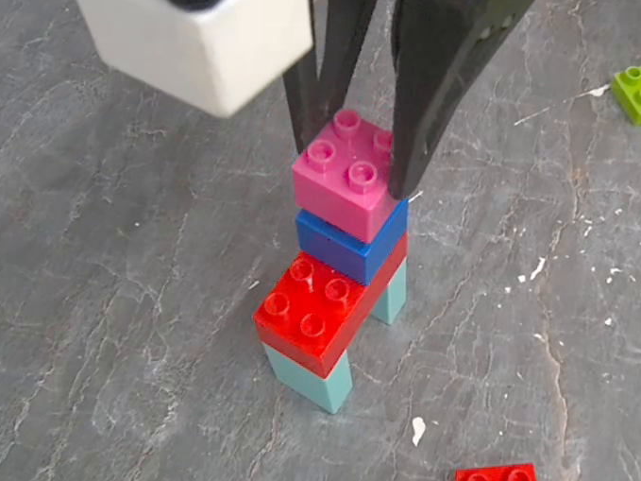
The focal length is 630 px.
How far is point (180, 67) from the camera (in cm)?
10.2
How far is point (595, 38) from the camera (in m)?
0.396
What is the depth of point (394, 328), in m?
0.300
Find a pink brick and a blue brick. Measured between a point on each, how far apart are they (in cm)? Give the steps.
Pink brick: at (344, 165), depth ≈ 21.4 cm
Blue brick: at (356, 256), depth ≈ 22.9 cm
Difference in the image plane ≈ 2.8 cm
Depth difference = 22.9 − 21.4 = 1.5 cm
Straight-line distance = √(difference in the image plane² + depth difference²) = √(2.8² + 1.5²) = 3.2 cm
